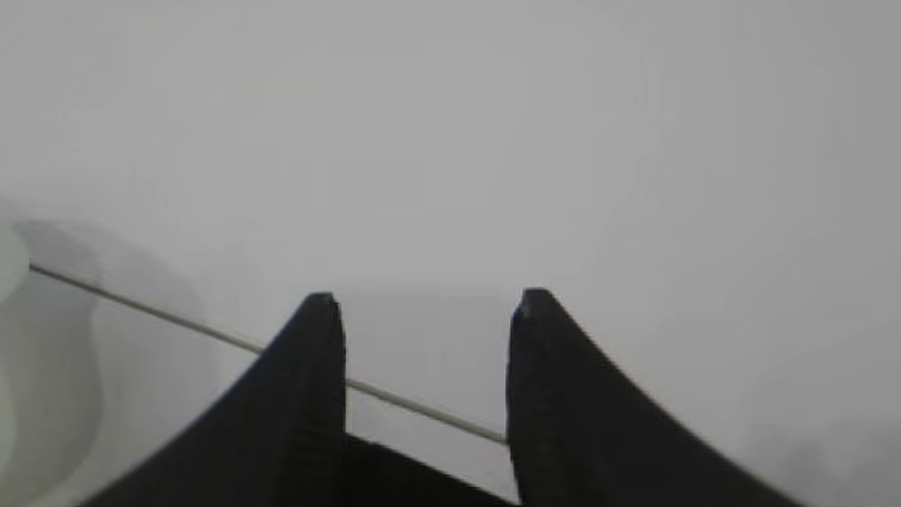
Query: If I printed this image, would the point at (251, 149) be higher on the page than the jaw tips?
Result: yes
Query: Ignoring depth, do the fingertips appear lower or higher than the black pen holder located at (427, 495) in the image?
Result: higher
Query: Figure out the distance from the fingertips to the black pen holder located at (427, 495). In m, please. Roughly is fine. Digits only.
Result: 0.04
